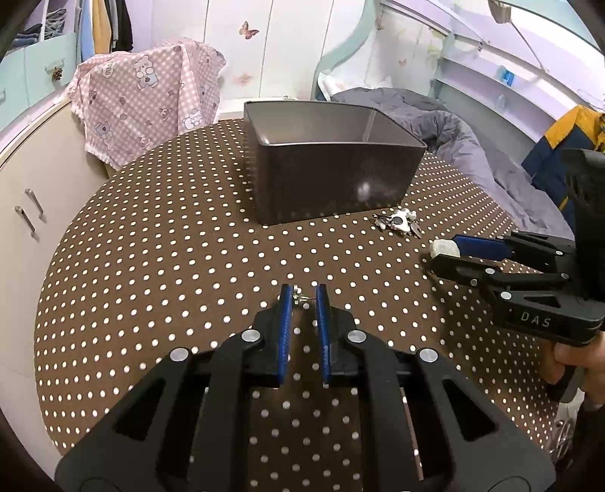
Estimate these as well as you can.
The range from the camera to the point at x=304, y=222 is 18 cm.
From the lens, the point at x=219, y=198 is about 19 cm away.
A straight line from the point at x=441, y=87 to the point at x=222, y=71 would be 185 cm long.
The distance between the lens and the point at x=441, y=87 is 155 cm.
